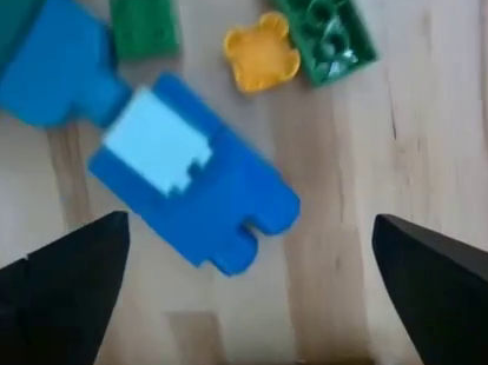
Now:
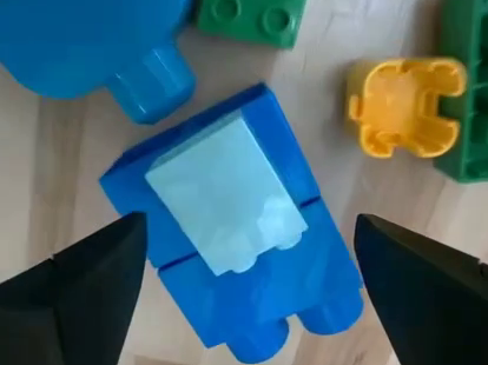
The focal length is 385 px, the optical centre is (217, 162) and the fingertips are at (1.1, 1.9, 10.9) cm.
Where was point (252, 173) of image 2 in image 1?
[167, 123]
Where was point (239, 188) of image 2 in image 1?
[161, 133]
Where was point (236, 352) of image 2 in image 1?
[219, 265]
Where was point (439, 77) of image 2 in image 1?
[274, 26]
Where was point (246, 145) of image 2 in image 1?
[154, 106]
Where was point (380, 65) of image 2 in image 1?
[230, 34]
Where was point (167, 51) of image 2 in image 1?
[104, 74]
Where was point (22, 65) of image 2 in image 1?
[26, 108]
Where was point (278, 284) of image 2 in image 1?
[220, 196]
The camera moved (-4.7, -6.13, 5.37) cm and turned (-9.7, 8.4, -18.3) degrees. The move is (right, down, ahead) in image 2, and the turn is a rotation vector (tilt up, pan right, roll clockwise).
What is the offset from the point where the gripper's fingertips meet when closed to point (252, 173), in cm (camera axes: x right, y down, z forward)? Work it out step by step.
Same point in image 1: (167, 123)
Lens distortion: small
Corrected for the turn = (167, 123) rotated by (9.7, -8.4, 18.3) degrees = (133, 30)
Disparity in y = 30 - 173 = -143 px
Pixels from centre = 30 - 162 = -132 px
Depth = (focal length * move down - pixels from centre * move ahead) / disparity = (385 * (-6.13) - (-132) * 5.37) / (-143) = (-2360.05 - (-708.84)) / (-143) = -1651.21 / (-143) = 11.5 cm
Right of the camera = (x - centre x) * depth / focal length = (252 - 217) * 11.5 / 385 = 1.0 cm
Down from the camera = (y - centre y) * depth / focal length = (173 - 162) * 11.5 / 385 = 0.3 cm
Offset = (right, down, depth) - fingertips = (1.0, 0.3, 11.5) - (1.1, 1.9, 10.9) = (-0.1, -1.6, 0.6) cm
Would the fingertips close on that exact spot? maybe
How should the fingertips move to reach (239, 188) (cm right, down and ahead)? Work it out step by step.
Same point in image 1: (161, 133)
Lens distortion: small
Corrected for the turn = (161, 133) rotated by (9.7, -8.4, 18.3) degrees = (123, 38)
Disparity in y = 38 - 188 = -150 px
Pixels from centre = 38 - 162 = -124 px
Depth = (focal length * move down - pixels from centre * move ahead) / disparity = (385 * (-6.13) - (-124) * 5.37) / (-150) = (-2360.05 - (-665.88)) / (-150) = -1694.17 / (-150) = 11.3 cm
Right of the camera = (x - centre x) * depth / focal length = (239 - 217) * 11.3 / 385 = 0.6 cm
Down from the camera = (y - centre y) * depth / focal length = (188 - 162) * 11.3 / 385 = 0.8 cm
Offset = (right, down, depth) - fingertips = (0.6, 0.8, 11.3) - (1.1, 1.9, 10.9) = (-0.5, -1.1, 0.4) cm
Would the fingertips close on that exact spot? maybe
